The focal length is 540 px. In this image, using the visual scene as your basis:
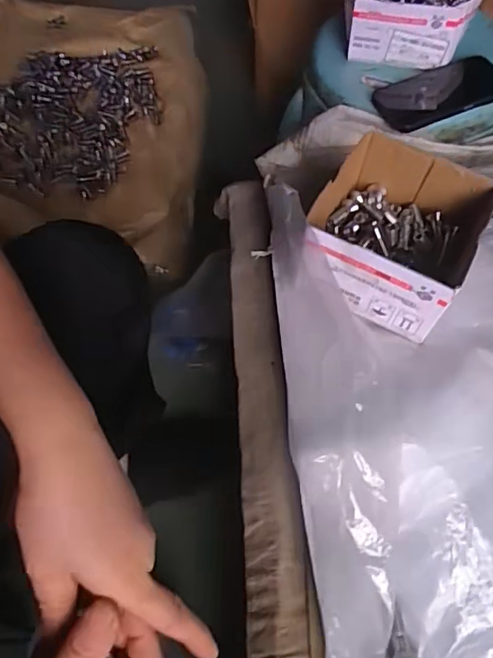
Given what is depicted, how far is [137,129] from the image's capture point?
1150 mm

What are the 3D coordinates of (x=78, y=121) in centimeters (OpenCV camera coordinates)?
(-35.3, -43.7, 114.6)

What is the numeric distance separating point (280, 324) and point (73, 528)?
0.274 metres

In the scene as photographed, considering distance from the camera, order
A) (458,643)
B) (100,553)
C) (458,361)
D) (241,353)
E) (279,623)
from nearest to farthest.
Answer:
(100,553)
(458,643)
(279,623)
(458,361)
(241,353)

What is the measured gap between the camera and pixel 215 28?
1.880m

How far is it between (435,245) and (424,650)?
33.3 cm

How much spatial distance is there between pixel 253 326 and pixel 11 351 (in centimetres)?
26.8

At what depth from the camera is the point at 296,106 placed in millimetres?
786

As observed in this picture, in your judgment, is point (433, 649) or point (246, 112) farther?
point (246, 112)

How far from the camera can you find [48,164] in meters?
1.075

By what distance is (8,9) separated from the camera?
1.247m

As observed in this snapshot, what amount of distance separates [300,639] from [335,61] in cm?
67.4

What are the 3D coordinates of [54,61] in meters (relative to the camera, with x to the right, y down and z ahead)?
(-0.440, -0.613, 1.249)

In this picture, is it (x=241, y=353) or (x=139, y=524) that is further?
(x=241, y=353)

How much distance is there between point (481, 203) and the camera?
485 millimetres

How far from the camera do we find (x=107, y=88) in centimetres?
121.3

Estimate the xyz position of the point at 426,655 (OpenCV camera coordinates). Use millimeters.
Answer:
(125, 227, 372)

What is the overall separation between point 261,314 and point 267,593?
0.245 metres

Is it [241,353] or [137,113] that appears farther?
[137,113]

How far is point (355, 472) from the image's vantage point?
0.353 meters

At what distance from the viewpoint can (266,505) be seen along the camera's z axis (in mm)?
444

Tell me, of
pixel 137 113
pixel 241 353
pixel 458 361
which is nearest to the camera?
pixel 458 361

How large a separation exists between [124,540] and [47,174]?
0.931 m
